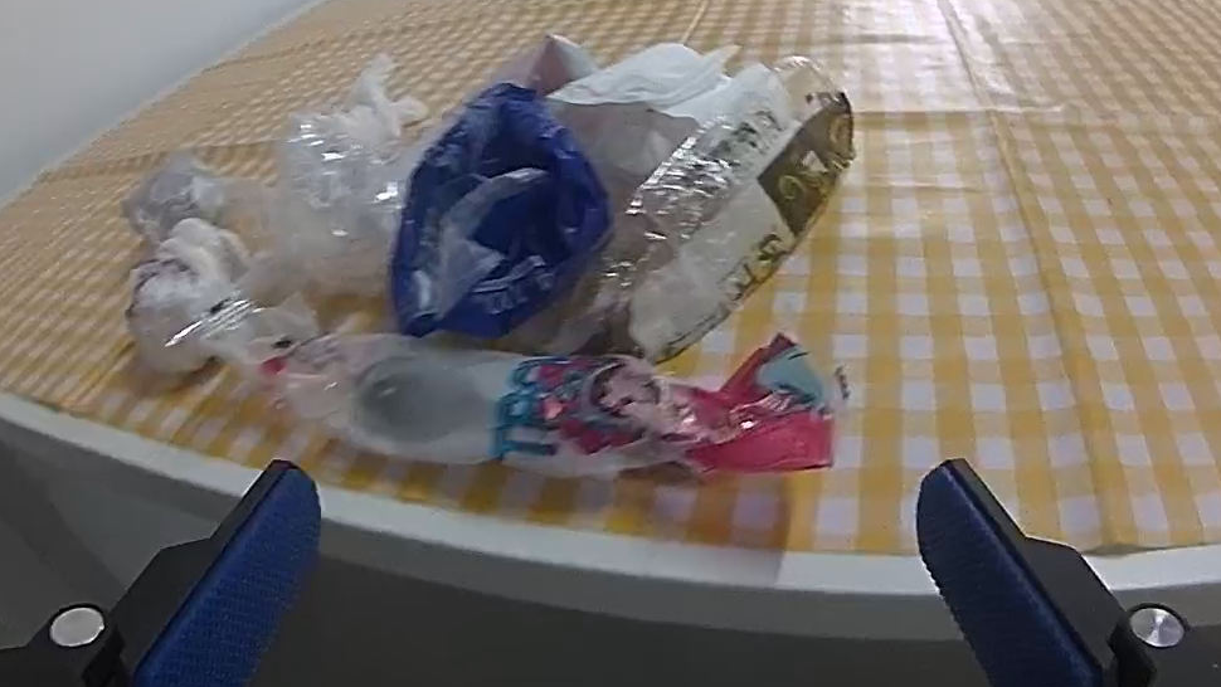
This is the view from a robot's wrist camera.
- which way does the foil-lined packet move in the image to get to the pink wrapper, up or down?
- Down
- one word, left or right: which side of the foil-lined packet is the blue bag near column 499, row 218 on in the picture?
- Left
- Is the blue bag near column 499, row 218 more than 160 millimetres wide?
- No
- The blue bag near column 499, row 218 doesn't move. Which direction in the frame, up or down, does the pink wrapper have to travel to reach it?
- Up
